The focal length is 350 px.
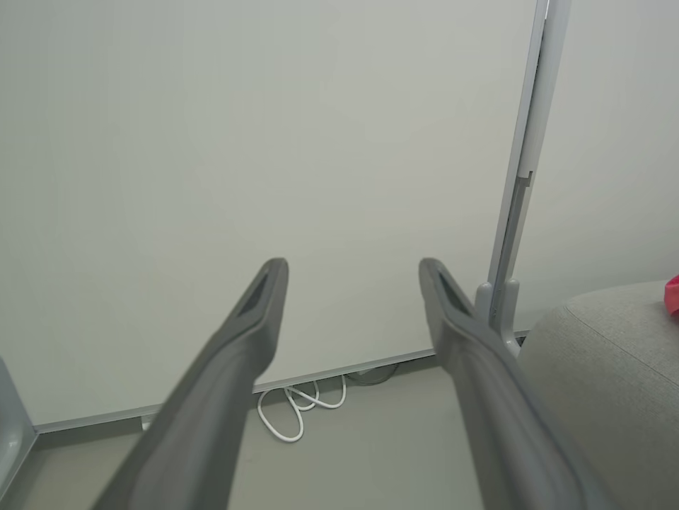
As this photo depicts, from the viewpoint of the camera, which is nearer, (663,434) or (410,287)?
(663,434)

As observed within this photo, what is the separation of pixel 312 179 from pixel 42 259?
436mm

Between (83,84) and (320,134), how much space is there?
1.108 feet

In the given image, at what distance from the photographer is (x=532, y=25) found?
59.7 cm

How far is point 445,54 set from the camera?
581 millimetres

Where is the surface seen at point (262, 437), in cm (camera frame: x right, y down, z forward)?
(-15.5, 36.8, 71.5)

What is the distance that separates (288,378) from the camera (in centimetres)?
75.6

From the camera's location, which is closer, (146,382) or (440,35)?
(440,35)

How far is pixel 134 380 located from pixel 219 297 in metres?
0.225

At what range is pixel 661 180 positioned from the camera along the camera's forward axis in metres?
0.828

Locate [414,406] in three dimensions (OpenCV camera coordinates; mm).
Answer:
(170, 343, 776)

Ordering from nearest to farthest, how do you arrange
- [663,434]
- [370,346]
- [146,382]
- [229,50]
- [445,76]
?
[663,434] < [229,50] < [445,76] < [146,382] < [370,346]

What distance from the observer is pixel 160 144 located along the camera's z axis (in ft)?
1.736

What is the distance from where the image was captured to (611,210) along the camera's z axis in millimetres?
822

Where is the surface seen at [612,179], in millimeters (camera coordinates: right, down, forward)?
(672, -185, 784)

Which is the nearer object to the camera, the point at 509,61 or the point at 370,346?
the point at 509,61

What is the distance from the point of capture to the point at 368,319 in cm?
75.3

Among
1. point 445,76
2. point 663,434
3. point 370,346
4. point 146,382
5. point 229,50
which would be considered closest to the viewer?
point 663,434

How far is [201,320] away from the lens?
0.655m

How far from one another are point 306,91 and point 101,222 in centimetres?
37.9

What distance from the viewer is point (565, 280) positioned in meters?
0.879

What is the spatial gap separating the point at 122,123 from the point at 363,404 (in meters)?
0.701
